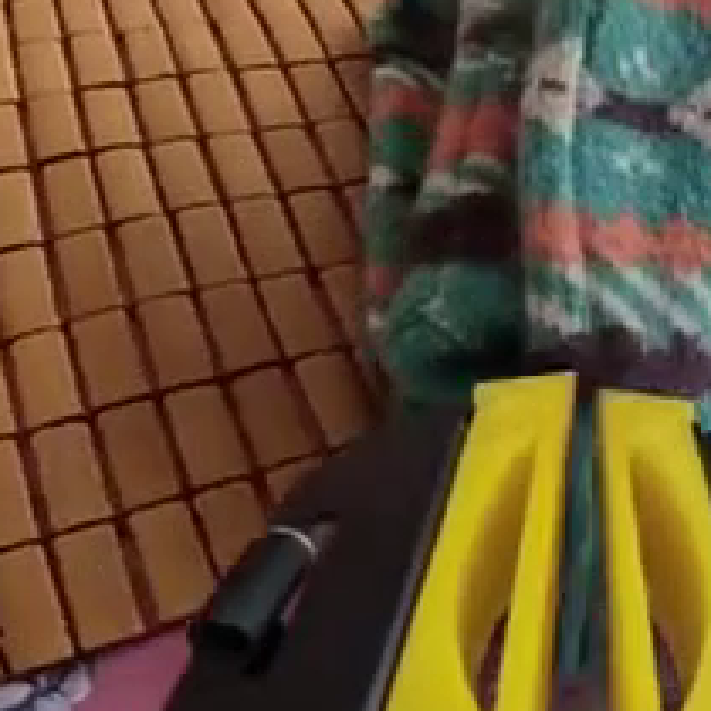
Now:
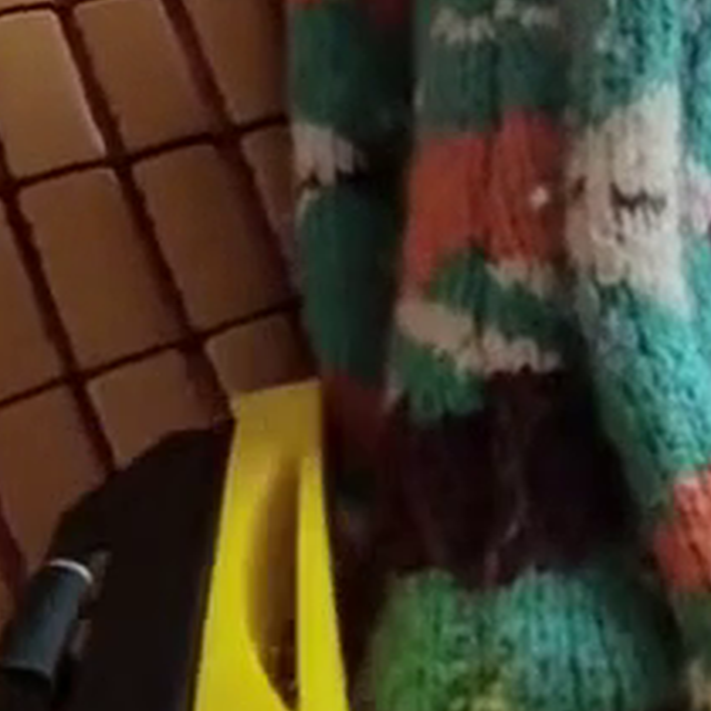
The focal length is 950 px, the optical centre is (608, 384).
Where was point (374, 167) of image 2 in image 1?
[405, 185]
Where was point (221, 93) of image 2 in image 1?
[336, 170]
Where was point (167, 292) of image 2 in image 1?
[304, 250]
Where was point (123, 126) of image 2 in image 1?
[285, 182]
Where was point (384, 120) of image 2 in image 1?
[411, 166]
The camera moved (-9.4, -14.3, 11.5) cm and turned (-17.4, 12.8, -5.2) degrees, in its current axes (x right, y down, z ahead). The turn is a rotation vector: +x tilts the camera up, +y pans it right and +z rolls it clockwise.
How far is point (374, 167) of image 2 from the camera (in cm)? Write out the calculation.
Same point in image 1: (405, 185)
Lens distortion: too large to triangulate
Depth by eye ≈ 17.3 cm
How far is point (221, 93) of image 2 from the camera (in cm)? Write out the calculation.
Same point in image 1: (336, 170)
Lens distortion: too large to triangulate
Depth by eye ≈ 18.0 cm
